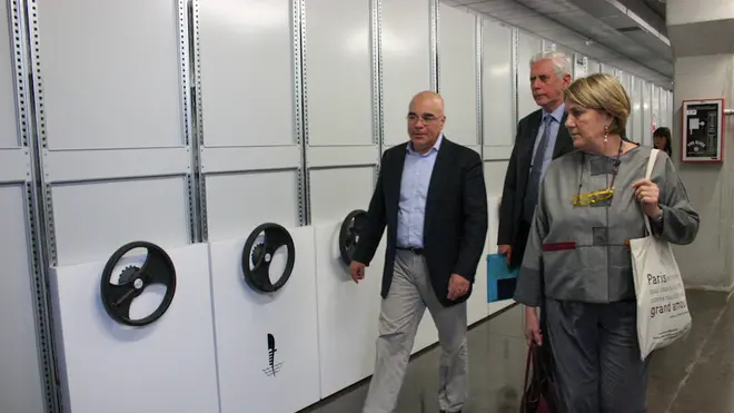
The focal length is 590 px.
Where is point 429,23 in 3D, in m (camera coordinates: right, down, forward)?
(0.47, -1.37, 4.41)

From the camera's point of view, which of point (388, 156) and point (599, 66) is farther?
point (599, 66)

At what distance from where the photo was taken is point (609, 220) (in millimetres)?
1891

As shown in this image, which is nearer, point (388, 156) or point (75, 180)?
point (75, 180)

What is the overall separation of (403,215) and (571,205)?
44.0 inches

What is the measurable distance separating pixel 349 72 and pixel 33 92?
1.92 m

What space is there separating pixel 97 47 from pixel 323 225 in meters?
1.55

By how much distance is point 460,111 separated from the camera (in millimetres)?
4926

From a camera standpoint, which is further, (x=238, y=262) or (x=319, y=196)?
(x=319, y=196)

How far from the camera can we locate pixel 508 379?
380 centimetres

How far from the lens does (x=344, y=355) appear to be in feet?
12.0

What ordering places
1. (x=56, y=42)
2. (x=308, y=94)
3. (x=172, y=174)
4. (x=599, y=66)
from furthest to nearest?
(x=599, y=66) → (x=308, y=94) → (x=172, y=174) → (x=56, y=42)

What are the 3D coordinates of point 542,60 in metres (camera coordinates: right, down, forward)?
(0.80, -0.67, 2.70)

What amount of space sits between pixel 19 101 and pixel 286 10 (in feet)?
4.98

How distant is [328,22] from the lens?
3.57 m

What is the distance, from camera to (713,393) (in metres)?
3.49

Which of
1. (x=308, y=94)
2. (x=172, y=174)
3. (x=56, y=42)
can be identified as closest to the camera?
(x=56, y=42)

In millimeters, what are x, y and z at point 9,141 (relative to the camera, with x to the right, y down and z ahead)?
(-1359, -245, 2238)

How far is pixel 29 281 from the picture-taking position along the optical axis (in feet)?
7.61

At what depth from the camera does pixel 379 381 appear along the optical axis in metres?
2.92

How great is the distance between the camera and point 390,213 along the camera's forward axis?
2971 millimetres

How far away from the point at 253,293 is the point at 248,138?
818mm

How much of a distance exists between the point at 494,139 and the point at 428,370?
95.8 inches
